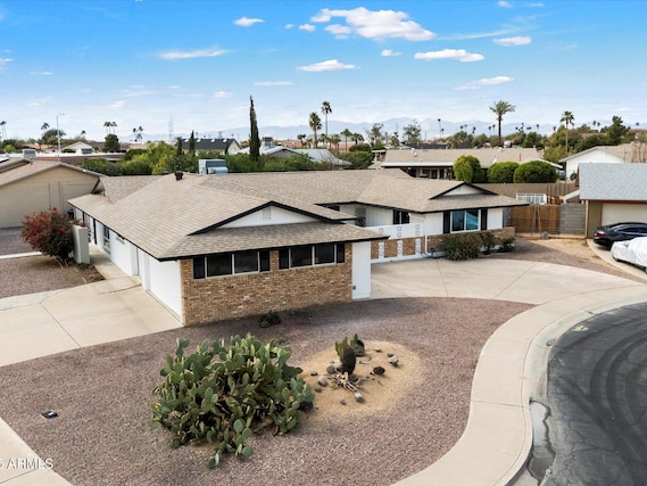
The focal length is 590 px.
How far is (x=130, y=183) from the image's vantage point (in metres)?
34.5

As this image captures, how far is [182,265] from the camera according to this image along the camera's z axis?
17.5m

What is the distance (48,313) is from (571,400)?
1584 cm

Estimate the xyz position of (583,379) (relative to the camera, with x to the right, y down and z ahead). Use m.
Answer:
(6.10, 3.20, 13.71)

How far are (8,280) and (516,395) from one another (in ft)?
67.8

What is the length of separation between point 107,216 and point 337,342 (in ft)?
54.0

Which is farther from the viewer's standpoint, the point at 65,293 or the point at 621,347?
the point at 65,293

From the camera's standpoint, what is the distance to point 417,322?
1787 cm

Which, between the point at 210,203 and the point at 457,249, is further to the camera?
the point at 457,249

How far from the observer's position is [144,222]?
2321 centimetres

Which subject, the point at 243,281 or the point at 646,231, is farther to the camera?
the point at 646,231

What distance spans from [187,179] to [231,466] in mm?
22948

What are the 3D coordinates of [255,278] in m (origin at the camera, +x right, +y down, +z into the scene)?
(-2.14, 1.11, 18.59)

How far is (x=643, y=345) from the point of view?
16.0 meters

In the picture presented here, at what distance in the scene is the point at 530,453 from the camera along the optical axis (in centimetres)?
1044

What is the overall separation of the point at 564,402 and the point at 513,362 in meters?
2.24

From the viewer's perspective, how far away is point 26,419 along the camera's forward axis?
11786mm

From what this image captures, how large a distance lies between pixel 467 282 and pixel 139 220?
1354 centimetres

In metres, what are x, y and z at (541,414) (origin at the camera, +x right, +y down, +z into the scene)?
(4.47, 3.51, 11.98)

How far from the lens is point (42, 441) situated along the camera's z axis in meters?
10.9

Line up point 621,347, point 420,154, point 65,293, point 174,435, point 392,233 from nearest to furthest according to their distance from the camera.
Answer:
point 174,435
point 621,347
point 65,293
point 392,233
point 420,154

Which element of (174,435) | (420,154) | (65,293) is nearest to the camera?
(174,435)

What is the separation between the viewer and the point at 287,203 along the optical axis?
22.3 meters
